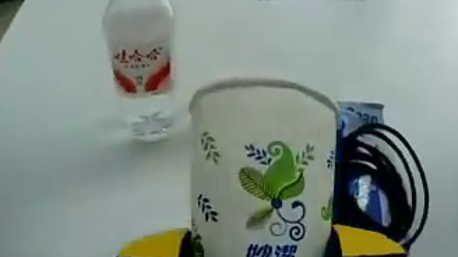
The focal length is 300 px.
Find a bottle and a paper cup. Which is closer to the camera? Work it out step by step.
Bottle: at (138, 21), depth ~ 17.9 cm
Paper cup: at (263, 131), depth ~ 10.0 cm
Comparison: 10.0 < 17.9
Closer: paper cup
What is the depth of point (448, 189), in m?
0.270
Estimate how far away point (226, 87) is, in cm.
10.6
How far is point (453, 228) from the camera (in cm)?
23.4
